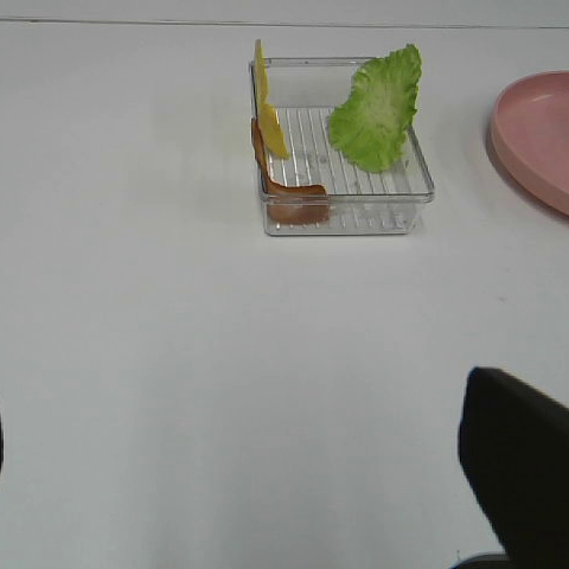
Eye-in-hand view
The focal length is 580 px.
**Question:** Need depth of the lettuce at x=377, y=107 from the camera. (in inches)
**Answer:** 20 in

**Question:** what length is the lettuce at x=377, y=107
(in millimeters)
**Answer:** 99 mm

